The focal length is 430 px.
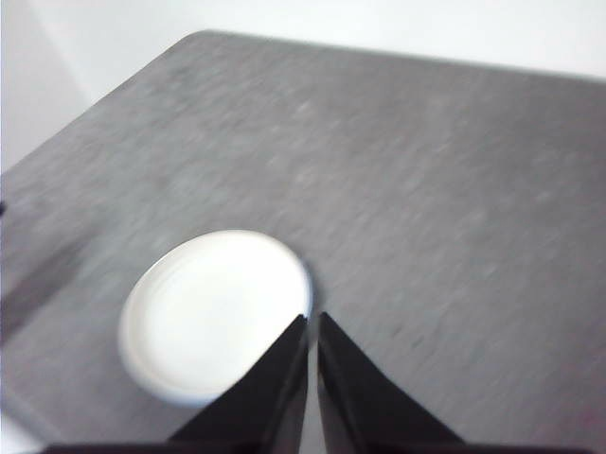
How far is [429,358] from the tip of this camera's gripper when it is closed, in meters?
0.344

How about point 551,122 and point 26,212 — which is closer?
point 551,122

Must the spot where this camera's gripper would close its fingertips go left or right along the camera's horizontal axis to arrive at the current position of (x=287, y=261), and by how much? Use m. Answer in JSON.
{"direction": "left", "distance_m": 0.029}

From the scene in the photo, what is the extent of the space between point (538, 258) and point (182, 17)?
0.935m

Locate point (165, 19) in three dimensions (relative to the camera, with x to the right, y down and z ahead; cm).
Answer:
(-35.1, -50.0, 103.7)

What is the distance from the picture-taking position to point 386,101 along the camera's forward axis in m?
0.726

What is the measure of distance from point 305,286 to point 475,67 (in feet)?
1.707

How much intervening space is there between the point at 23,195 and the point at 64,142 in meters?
0.136

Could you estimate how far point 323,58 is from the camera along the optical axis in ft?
2.784

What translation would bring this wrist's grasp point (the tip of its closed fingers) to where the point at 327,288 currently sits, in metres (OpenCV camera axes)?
(0.019, 0.045, 0.381)

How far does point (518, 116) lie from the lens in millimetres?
648

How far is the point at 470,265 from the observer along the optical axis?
1.619 ft

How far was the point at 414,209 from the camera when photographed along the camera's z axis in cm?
56.1

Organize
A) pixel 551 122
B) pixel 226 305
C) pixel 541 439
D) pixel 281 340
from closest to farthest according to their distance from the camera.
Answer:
pixel 281 340 → pixel 541 439 → pixel 226 305 → pixel 551 122

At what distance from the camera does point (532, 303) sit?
452 mm

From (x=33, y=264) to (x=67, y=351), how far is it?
0.171 m

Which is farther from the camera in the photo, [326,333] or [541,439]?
[541,439]

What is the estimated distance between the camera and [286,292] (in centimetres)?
49.2

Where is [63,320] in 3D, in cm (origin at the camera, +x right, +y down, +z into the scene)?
(-30.6, 11.8, 53.3)

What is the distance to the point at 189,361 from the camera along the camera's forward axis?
0.462 meters

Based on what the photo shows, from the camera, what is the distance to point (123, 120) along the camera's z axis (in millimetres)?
811

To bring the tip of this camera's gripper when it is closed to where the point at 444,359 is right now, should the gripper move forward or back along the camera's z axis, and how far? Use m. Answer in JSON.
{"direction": "forward", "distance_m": 0.303}

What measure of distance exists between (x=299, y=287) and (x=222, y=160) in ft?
0.979

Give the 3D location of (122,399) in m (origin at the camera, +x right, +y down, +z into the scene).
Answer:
(-0.199, 0.185, 0.455)

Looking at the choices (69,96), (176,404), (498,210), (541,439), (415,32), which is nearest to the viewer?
(541,439)

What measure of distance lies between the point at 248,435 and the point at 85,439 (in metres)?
0.463

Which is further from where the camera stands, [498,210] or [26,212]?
[26,212]
